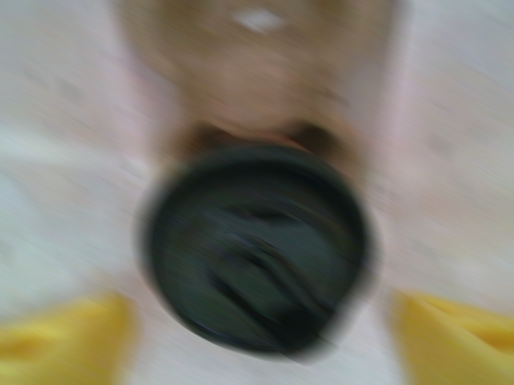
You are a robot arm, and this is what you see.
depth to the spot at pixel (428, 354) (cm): 7.6
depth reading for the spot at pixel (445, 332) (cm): 6.9
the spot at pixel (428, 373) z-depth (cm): 7.6
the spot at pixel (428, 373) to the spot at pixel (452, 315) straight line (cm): 1.6
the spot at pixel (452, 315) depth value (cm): 7.4
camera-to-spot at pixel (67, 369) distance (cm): 6.5
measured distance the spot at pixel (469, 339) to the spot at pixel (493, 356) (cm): 0.6
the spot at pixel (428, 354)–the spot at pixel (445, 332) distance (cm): 1.1
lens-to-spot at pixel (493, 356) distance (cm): 5.8
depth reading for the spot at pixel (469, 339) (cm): 6.3
